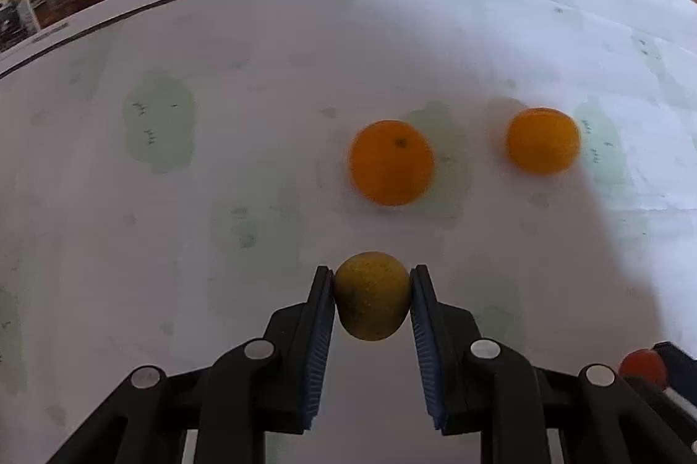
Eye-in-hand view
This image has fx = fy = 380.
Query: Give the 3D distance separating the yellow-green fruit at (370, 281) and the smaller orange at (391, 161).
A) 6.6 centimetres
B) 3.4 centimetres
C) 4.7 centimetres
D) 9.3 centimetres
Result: A
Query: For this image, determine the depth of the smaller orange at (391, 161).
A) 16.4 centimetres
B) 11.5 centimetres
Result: A
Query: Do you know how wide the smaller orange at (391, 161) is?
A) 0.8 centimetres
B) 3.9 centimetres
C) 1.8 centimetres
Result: B
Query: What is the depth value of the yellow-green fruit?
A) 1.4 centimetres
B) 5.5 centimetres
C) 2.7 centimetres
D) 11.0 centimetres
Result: D
